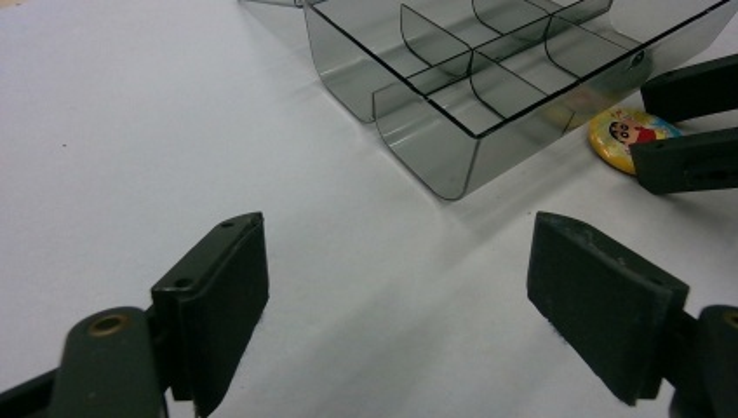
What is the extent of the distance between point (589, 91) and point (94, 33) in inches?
12.18

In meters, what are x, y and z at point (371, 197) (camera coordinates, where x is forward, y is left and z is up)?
(0.168, -0.001, 0.005)

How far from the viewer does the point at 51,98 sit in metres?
0.218

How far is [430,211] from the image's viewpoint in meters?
0.163

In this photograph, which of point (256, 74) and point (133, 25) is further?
point (133, 25)

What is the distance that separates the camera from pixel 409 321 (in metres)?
0.134

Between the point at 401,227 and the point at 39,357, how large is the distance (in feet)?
0.450

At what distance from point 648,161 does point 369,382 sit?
0.140 m

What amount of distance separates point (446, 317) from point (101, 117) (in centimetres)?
20.9

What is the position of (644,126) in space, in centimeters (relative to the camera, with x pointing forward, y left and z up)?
(17.9, -13.2, 4.0)

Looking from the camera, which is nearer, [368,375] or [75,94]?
[368,375]

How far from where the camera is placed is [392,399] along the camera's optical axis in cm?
11.9

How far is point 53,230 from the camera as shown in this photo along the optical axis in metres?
0.162

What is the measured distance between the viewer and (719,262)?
0.144 metres

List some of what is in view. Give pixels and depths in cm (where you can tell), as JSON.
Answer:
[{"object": "box", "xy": [453, 79], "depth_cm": 20.4}, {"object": "badge", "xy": [629, 136]}]

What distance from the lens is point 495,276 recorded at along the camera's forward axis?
14.3 cm

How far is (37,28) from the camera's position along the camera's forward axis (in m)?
0.267

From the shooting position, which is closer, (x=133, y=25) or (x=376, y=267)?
(x=376, y=267)
